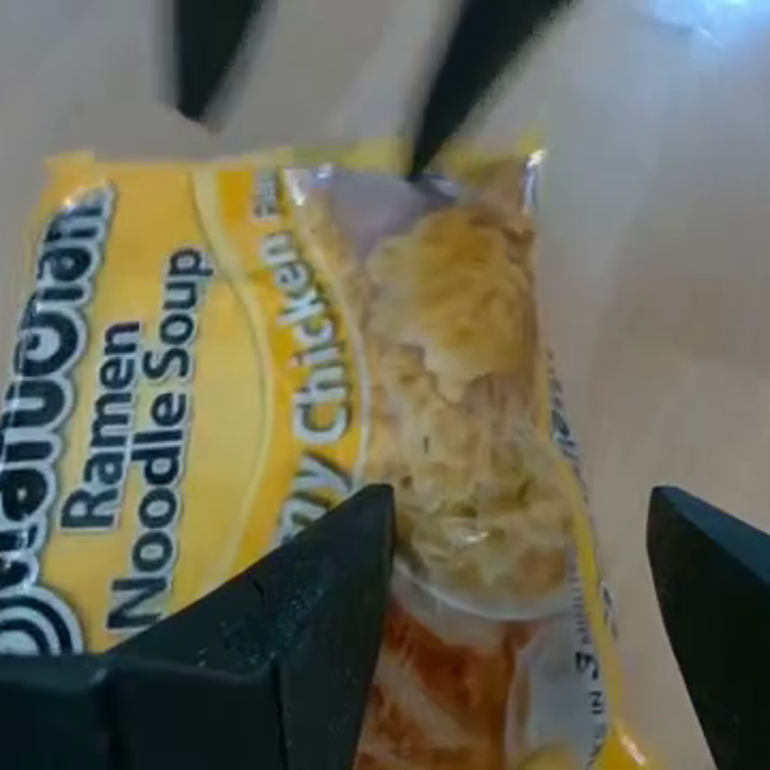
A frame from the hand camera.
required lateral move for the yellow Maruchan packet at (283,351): left
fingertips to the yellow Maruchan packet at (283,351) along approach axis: 3.3 cm
